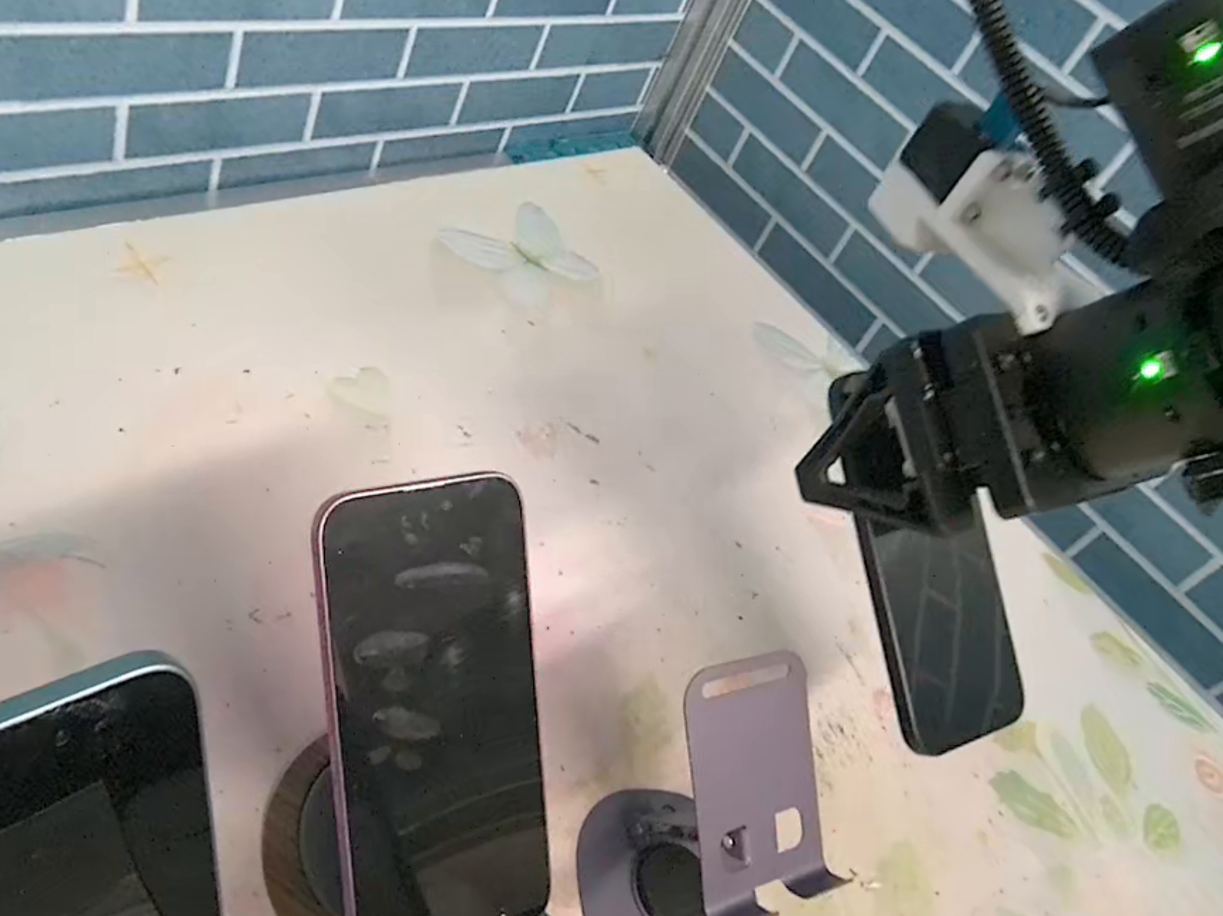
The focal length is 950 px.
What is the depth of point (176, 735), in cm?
20.5
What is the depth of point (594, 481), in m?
0.528
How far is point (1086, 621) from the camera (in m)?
0.631
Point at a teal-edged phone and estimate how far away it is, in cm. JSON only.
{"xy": [21, 902], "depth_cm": 19.1}
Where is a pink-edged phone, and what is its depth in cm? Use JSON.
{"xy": [439, 731], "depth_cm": 29.9}
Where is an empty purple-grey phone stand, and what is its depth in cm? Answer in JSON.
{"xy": [745, 805], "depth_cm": 34.1}
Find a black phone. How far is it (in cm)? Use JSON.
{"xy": [942, 639], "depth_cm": 38.5}
